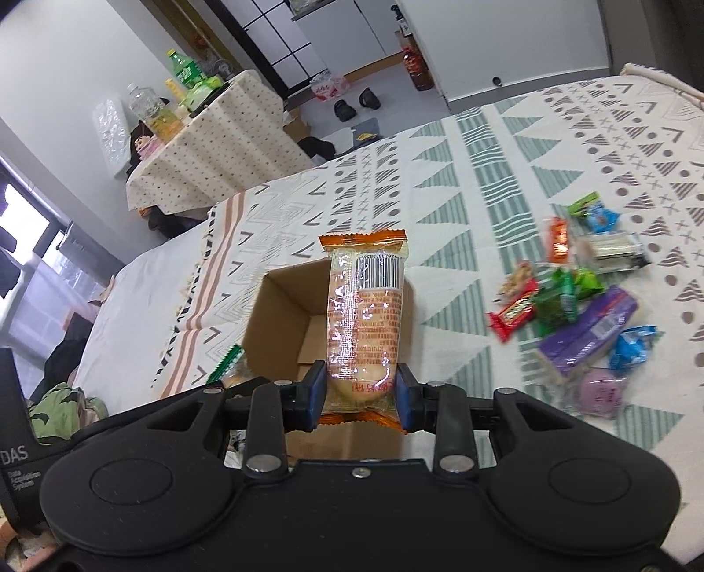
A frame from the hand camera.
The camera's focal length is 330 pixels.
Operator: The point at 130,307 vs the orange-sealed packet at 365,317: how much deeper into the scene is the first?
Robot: 0.725 m
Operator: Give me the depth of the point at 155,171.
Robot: 0.774 m
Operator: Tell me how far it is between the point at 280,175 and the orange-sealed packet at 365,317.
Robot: 0.895 m
